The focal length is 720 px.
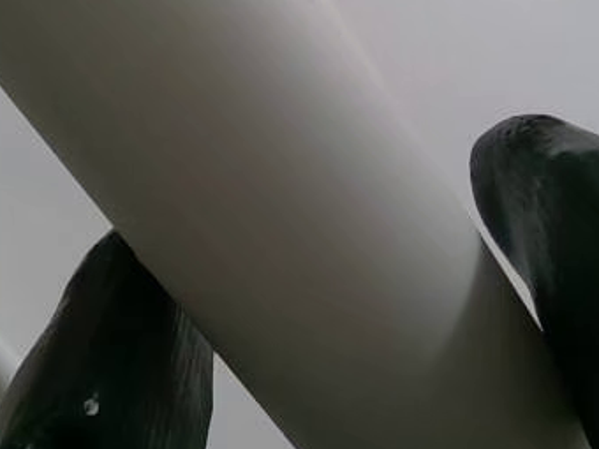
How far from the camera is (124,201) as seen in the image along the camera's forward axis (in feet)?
0.224

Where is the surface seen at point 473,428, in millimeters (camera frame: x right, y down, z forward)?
(17, 20, 74)

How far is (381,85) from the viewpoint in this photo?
0.243 feet

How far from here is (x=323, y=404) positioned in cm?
7.4

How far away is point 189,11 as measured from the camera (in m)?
0.062

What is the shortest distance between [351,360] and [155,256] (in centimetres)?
2.1

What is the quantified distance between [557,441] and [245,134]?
4.5cm

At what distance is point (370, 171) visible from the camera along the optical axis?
6.9 cm

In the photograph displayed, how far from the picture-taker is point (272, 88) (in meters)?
0.065

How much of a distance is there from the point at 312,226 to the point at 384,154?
1.1cm

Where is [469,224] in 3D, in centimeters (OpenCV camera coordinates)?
(1.8, 0.0, 7.7)

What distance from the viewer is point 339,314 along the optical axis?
0.069 m

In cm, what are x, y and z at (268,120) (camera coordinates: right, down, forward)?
(-0.3, -1.0, 6.5)

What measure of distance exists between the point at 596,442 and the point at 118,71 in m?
0.056

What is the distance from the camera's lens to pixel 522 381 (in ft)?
0.247

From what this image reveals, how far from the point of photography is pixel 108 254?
2.97 inches
